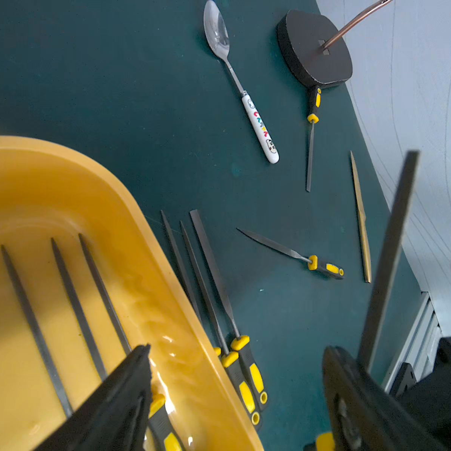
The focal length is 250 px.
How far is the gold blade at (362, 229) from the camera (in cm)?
40.3
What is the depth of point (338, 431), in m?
0.087
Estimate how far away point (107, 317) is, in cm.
16.7
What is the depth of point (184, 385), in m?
0.171
